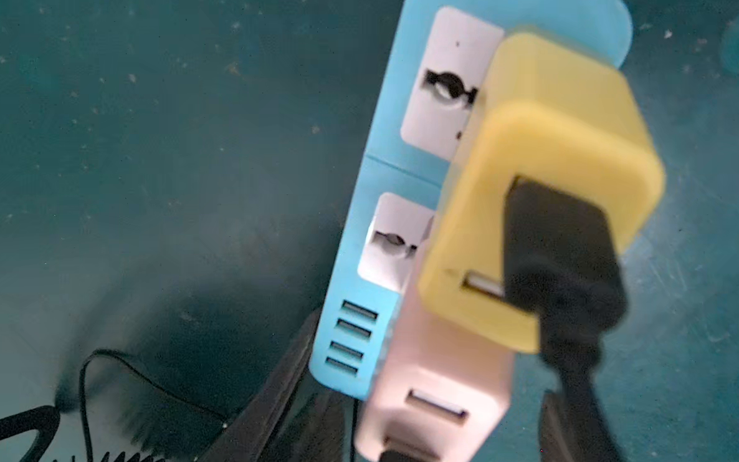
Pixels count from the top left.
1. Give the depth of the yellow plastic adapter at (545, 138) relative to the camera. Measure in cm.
It's 5.5 centimeters away.
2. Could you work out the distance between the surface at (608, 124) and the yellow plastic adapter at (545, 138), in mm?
approx 10 millimeters
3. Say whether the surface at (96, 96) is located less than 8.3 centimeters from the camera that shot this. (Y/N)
N.
